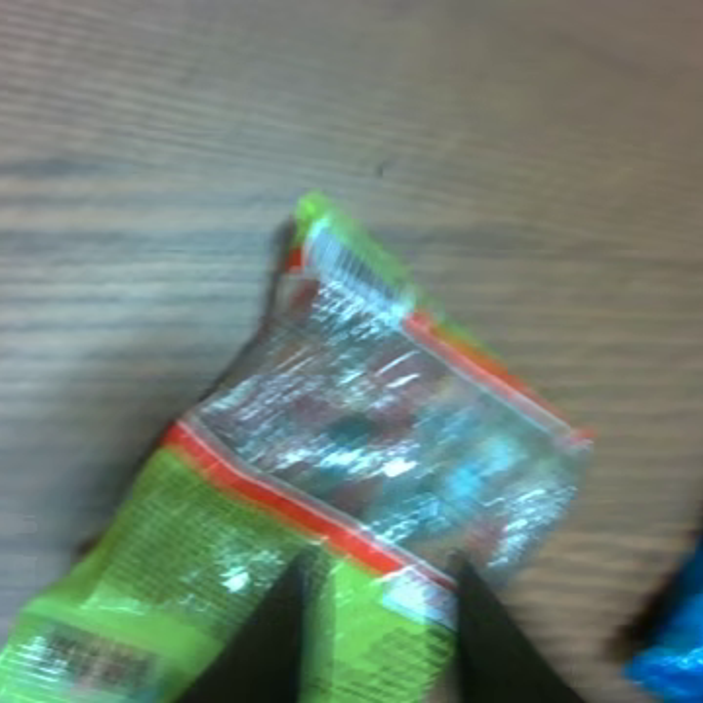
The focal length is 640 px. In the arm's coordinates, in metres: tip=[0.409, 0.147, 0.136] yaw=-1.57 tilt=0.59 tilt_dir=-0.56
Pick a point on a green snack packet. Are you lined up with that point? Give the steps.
Green snack packet: pixel (368, 448)
Going straight down, the gripper lands at: (268, 486)
Offset right in the image ~ 0.032 m
Offset up in the image ~ 0.010 m
Image right, in the arm's axes = (cos(yaw), sin(yaw)) = (cos(-1.57), sin(-1.57)) = (0.001, -1.000)
Image up, in the arm's axes = (-sin(yaw), cos(yaw)) = (1.000, 0.001)
Move = offset right * image right + offset up * image up = 0.032 * (0.001, -1.000) + 0.010 * (1.000, 0.001) = (0.010, -0.032) m
Goal = tip + move = (0.409, 0.147) + (0.010, -0.032) = (0.419, 0.115) m
Length of the move = sqrt(0.010**2 + (-0.032)**2) = 0.034 m
Lined up (within 0.02 m)? 0.034 >= 0.02, so no
